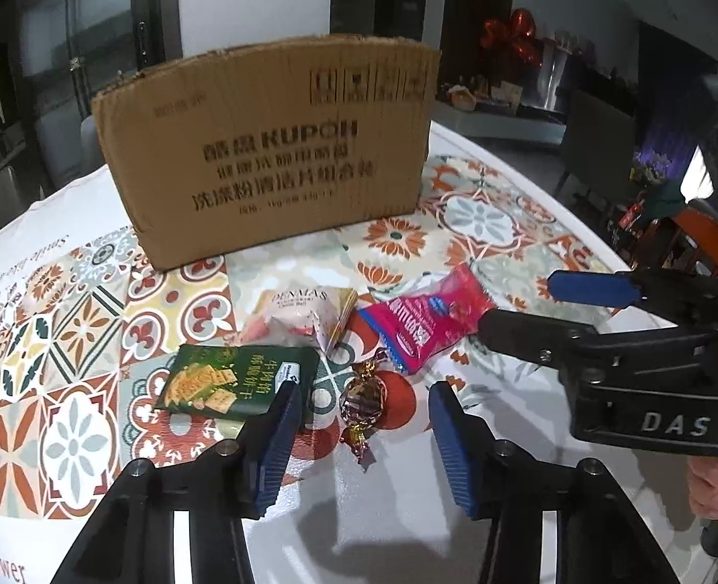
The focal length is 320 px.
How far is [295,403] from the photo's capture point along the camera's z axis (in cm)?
11.2

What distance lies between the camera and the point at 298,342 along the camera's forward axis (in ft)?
0.541

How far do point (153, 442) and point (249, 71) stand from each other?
215 mm

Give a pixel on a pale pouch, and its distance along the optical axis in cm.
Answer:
[307,314], 16.2 cm

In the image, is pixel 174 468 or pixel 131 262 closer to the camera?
pixel 174 468

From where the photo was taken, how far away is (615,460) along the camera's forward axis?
12.6 centimetres

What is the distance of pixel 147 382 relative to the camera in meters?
0.158

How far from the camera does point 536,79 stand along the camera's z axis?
2.117m

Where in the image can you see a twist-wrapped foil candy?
(361, 402)

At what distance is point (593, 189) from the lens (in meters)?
1.086

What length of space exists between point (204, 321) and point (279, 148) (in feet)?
0.404

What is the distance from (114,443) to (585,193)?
88.16 inches

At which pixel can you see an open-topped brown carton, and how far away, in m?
[266,153], 0.186 m

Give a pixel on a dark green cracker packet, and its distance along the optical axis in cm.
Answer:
[239,380], 14.5 cm

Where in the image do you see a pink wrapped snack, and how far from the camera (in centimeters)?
[424,324], 16.6 centimeters

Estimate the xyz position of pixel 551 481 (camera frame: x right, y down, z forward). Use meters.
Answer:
(0.049, 0.048, 0.059)

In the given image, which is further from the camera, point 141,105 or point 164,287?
point 164,287

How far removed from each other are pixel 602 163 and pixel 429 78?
132.4cm

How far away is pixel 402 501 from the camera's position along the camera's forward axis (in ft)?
0.406

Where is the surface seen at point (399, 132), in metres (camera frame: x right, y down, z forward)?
(0.029, -0.116, 0.207)

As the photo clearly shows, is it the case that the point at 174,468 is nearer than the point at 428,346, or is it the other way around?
the point at 174,468

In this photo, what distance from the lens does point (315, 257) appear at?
9.24 inches
